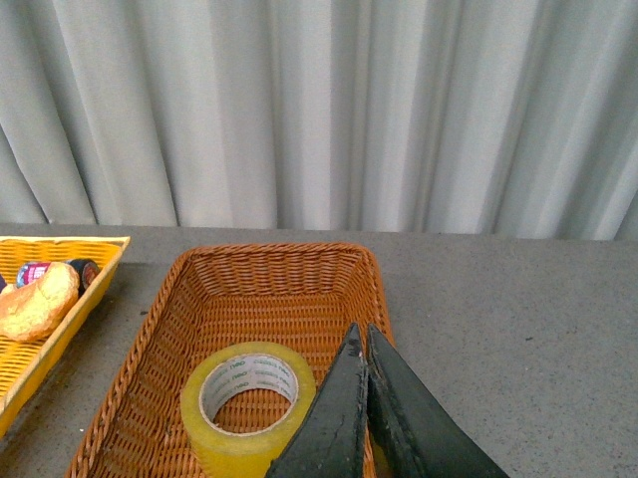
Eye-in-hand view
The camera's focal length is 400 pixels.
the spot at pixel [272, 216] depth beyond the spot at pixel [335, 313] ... 19.8 cm
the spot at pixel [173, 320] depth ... 42.7 cm
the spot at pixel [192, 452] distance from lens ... 33.4 cm
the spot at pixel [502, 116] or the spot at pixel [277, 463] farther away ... the spot at pixel [502, 116]
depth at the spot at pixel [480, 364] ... 42.8 cm
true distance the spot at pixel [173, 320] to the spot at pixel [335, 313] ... 18.4 cm
